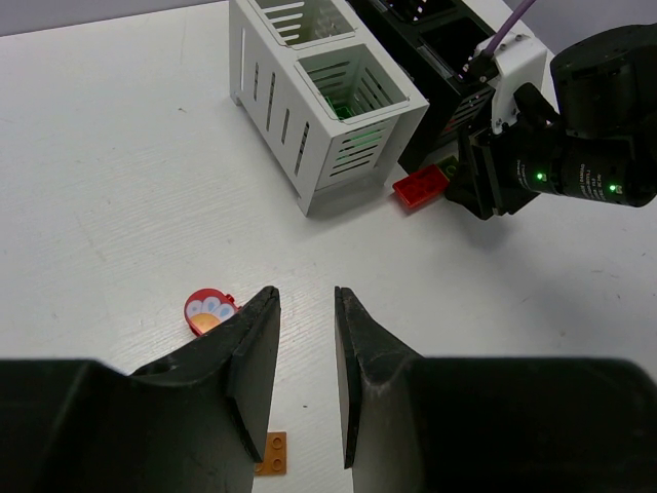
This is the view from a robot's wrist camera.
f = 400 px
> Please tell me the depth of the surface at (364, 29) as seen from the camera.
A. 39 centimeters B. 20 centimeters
A
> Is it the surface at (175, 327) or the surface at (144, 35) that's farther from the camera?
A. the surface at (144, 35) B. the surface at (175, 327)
A
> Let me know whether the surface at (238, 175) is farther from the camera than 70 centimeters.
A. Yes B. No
B
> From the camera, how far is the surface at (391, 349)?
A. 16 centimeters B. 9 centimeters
B
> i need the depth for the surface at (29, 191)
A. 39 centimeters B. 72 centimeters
A
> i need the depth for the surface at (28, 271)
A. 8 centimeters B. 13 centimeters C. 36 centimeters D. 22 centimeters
C
